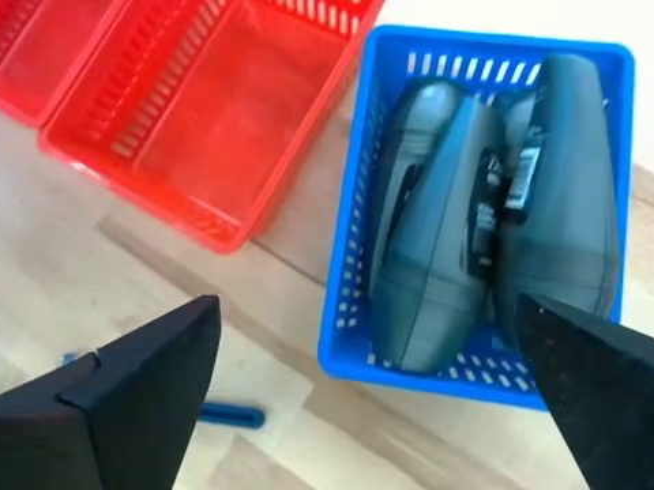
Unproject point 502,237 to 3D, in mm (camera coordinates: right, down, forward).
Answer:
(67, -3, 169)

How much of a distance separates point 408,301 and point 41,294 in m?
0.215

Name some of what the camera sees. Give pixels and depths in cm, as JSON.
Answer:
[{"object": "blue basket", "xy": [346, 259], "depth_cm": 18.9}]

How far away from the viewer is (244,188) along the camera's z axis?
0.252 metres

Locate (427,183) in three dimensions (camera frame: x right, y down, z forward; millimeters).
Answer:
(40, -25, 175)

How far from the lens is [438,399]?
22.5cm

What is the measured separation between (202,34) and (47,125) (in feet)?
0.340

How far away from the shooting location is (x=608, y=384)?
0.075 metres

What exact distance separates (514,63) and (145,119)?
19.7 cm

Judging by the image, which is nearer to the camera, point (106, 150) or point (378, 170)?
point (378, 170)

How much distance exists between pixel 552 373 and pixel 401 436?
151 millimetres

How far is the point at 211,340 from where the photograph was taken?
3.94 inches

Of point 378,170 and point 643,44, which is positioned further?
point 643,44

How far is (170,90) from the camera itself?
258mm

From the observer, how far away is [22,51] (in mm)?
275

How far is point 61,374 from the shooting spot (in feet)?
0.222

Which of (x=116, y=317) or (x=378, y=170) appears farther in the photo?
(x=116, y=317)

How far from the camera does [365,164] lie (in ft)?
0.659
